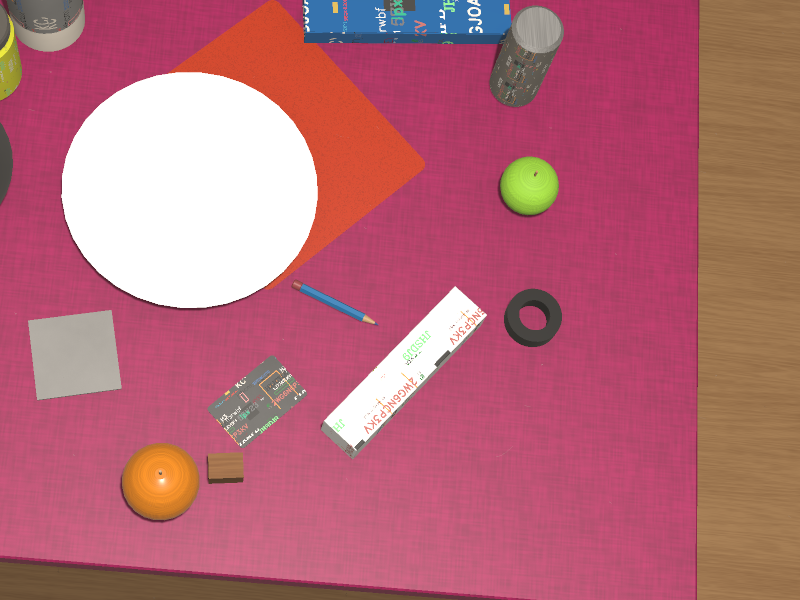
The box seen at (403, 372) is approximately 5cm in width.
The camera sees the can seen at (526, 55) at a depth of 164cm.
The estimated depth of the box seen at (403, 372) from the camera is 161cm.
